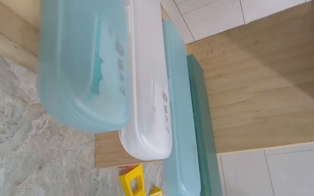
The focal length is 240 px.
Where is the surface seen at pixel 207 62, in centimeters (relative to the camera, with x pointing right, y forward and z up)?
(8.4, 43.8, 5.7)

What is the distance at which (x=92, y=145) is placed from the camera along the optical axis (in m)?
0.476

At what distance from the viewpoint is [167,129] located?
231 millimetres

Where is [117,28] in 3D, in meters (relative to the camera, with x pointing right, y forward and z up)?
(-0.031, 0.178, 0.048)

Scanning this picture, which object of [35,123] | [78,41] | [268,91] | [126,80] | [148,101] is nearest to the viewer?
[78,41]

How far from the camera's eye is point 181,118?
0.286 meters

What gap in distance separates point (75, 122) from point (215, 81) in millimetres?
327

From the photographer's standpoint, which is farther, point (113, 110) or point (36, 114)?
point (36, 114)

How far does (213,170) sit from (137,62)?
206mm

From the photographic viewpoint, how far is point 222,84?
0.416 meters

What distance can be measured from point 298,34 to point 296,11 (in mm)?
36

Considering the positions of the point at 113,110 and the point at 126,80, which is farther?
the point at 126,80

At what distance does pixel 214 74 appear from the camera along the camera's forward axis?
427mm

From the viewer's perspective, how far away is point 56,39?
12.7 centimetres

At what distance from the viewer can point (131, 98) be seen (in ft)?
0.620

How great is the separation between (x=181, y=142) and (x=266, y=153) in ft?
2.021

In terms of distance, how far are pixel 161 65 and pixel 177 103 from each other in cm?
5.5

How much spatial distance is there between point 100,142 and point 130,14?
0.320 m

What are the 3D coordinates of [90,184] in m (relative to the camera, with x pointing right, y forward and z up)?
(-0.128, 0.448, -0.154)

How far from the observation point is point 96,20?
0.156 metres

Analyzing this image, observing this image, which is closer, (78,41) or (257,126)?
(78,41)

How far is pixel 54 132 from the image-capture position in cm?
38.9

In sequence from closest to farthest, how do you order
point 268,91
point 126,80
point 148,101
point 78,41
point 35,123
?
point 78,41
point 126,80
point 148,101
point 35,123
point 268,91
